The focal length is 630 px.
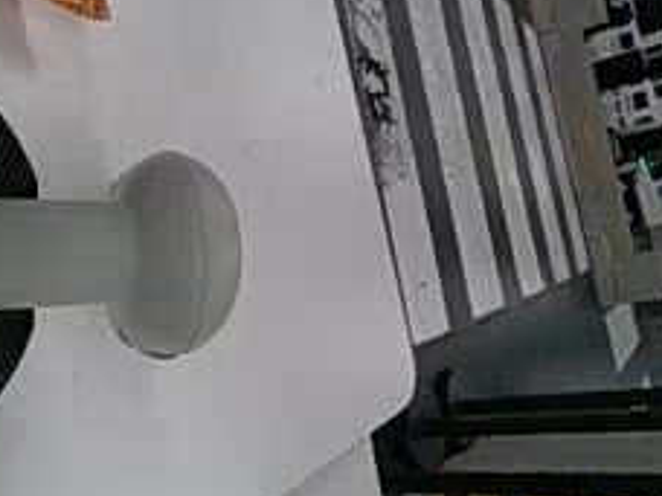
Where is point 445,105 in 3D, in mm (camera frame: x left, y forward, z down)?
(-574, 3377, -733)

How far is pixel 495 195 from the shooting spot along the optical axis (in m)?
3.833

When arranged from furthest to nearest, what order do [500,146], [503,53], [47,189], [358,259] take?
[503,53]
[500,146]
[358,259]
[47,189]

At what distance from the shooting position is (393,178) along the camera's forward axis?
8.604 ft

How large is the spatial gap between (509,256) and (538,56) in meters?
2.829

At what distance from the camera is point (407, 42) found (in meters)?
3.075

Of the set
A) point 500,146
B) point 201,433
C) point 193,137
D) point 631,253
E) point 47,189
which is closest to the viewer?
point 47,189

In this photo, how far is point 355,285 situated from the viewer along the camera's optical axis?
525 millimetres

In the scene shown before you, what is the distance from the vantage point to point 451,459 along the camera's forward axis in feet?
8.063

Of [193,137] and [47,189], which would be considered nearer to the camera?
[47,189]

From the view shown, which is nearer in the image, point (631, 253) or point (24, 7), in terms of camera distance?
point (24, 7)

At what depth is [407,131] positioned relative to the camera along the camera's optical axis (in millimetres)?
2847

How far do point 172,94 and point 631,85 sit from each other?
9.064 meters

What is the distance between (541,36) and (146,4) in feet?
21.379

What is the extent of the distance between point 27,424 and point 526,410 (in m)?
2.519

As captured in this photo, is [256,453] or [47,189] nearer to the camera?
[47,189]

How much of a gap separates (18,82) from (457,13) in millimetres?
4002

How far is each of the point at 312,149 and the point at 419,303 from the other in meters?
2.136

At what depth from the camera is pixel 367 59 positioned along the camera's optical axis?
8.598ft

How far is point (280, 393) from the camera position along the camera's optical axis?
0.407m

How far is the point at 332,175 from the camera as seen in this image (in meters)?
0.528

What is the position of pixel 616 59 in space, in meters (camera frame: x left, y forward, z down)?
(-3.501, 8.454, -2.349)

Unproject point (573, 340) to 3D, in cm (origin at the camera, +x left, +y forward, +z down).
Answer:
(-173.5, 489.7, 68.0)
